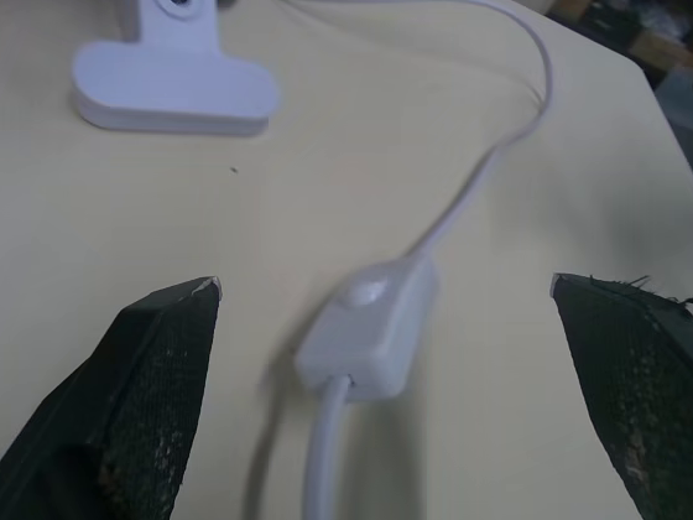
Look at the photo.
Prompt: I'm trying to tell which is farther from the camera, the spot at (284, 421) or the spot at (240, 172).
Response: The spot at (240, 172) lies farther out.

Prompt: At what distance from the camera does the switch at (368, 326) appear?
Response: The depth is 126 millimetres.

Prompt: Find the depth of the spot at (360, 427).
Response: The depth is 137 millimetres.

Prompt: the spot at (443, 227) vs the spot at (384, 458), which is further away
Response: The spot at (443, 227) is further.

Prompt: Which has the lower depth value, the spot at (520, 235) or the spot at (316, 462)?
Response: The spot at (316, 462) is the nearer one.

